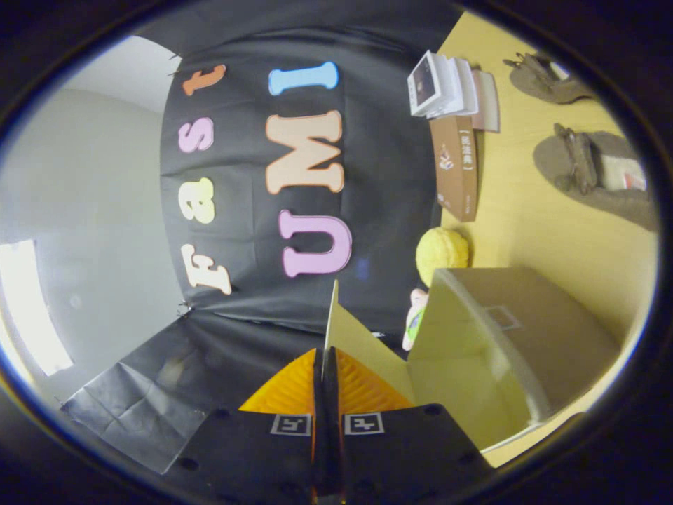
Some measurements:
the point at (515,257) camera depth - 30.0 cm.
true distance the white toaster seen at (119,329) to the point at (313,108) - Can't see any white toaster.
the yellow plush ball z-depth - 48.2 cm.
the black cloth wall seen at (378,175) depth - 82.0 cm.
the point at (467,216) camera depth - 46.4 cm.
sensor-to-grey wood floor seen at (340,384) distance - Not in the image.
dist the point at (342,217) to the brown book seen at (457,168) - 53.5 cm.
